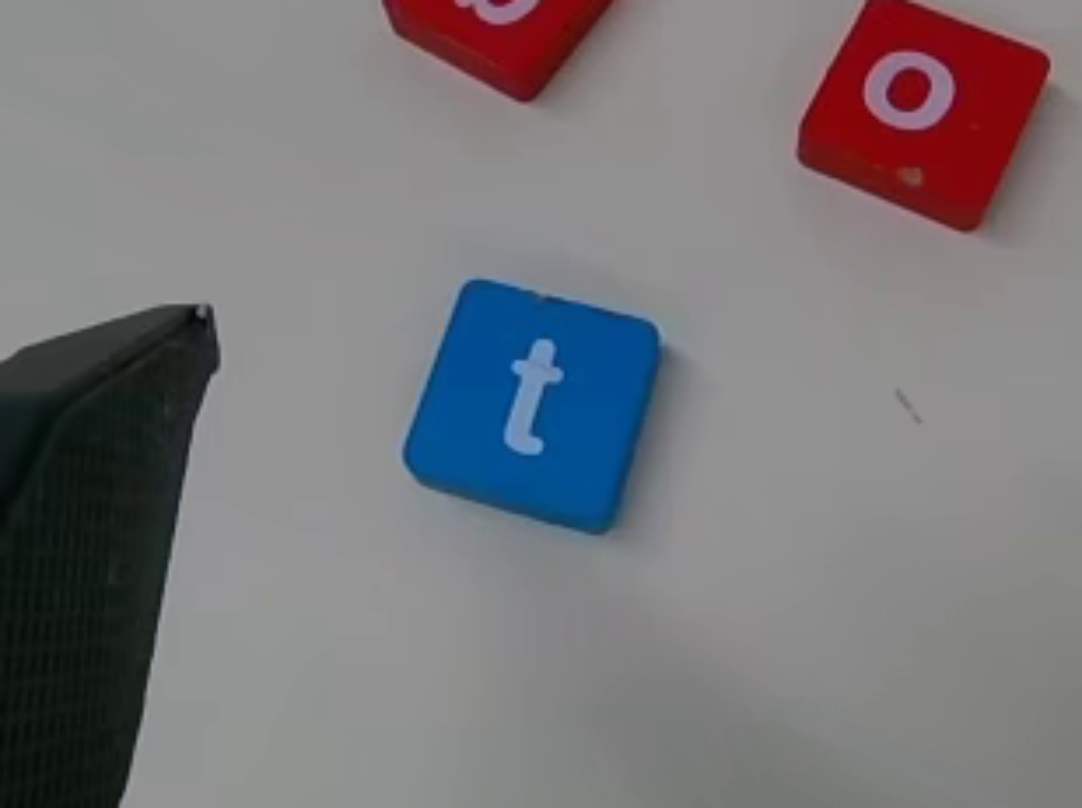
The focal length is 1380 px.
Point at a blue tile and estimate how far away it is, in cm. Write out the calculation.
Pixel: (537, 393)
Endpoints: (432, 374), (638, 432)
Span in pixels = sqrt((638 - 432)^2 + (432 - 374)^2) = 214 px
Actual span: about 3.0 cm
Distance = focal length * actual span / span in pixels = 1380 * 3.0 / 214 = 19.3 cm
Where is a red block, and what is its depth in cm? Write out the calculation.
Pixel: (919, 113)
Endpoints: (833, 69), (1013, 146)
Span in pixels = sqrt((1013 - 833)^2 + (146 - 69)^2) = 196 px
Actual span: about 2.9 cm
Distance = focal length * actual span / span in pixels = 1380 * 2.9 / 196 = 20.4 cm
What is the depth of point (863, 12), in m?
0.214
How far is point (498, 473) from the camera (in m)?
0.189
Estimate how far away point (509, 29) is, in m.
0.220
